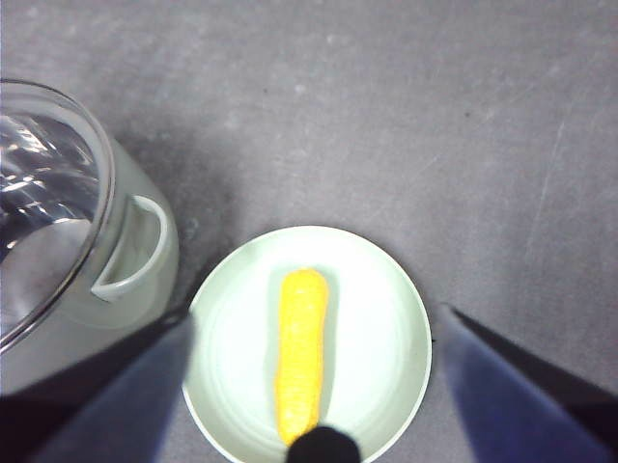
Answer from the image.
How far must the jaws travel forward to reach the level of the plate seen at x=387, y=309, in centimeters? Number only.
21
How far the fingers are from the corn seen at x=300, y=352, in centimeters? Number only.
21
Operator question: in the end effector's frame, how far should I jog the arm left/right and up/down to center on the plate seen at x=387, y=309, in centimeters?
right: 6, then down: 12
